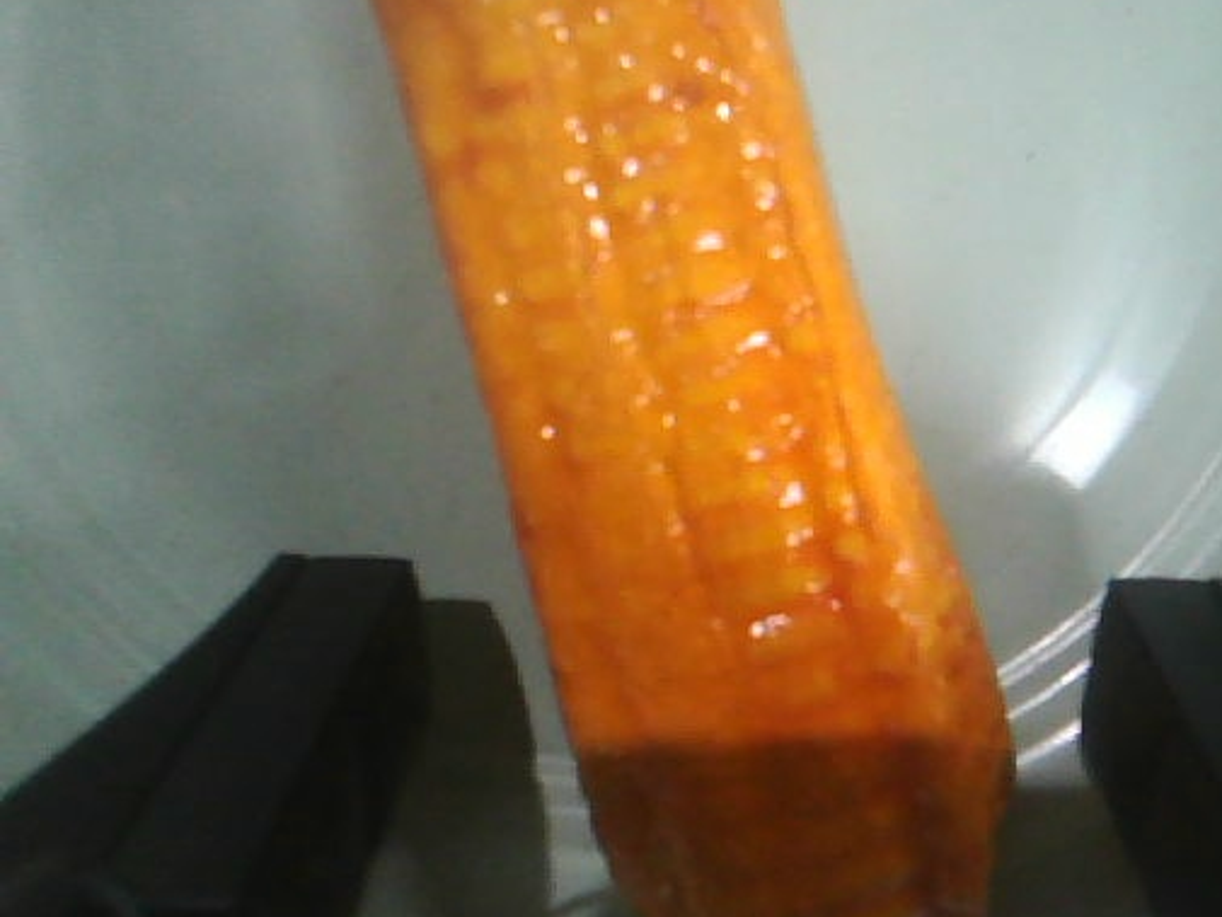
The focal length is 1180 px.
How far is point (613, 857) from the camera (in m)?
0.10
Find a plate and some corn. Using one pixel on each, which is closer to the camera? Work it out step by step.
Plate: at (1186, 141), depth ≈ 13.4 cm
Corn: at (777, 673), depth ≈ 9.4 cm
Comparison: 9.4 < 13.4
Closer to the camera: corn
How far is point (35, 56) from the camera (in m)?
0.12
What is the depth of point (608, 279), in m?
0.09
